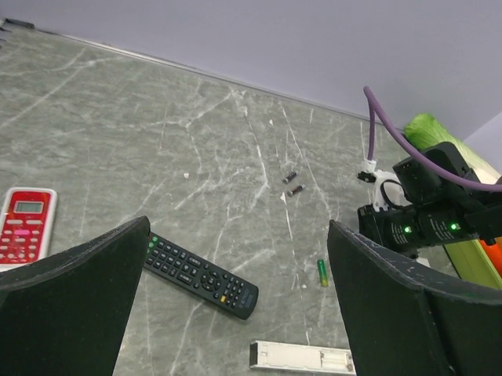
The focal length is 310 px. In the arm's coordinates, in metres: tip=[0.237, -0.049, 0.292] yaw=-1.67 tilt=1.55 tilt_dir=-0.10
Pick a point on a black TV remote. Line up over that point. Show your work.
Black TV remote: pixel (180, 266)
Where the gripper would land: (155, 342)
Gap right in the picture ~ 0.011 m
Gap up in the picture ~ 0.089 m
Picture right, in the arm's axes = (cos(yaw), sin(yaw)) = (cos(-1.67), sin(-1.67)) = (-0.099, -0.995)
Picture up, in the arm's axes = (-sin(yaw), cos(yaw)) = (0.995, -0.099)
Move = gap right * picture right + gap up * picture up = 0.011 * (-0.099, -0.995) + 0.089 * (0.995, -0.099) = (0.087, -0.020) m
Goal = tip + move = (0.237, -0.049) + (0.087, -0.020) = (0.324, -0.069) m
Length of the move = sqrt(0.087**2 + (-0.020)**2) = 0.089 m
Lined up already (within 0.02 m)? 0.089 >= 0.02, so no
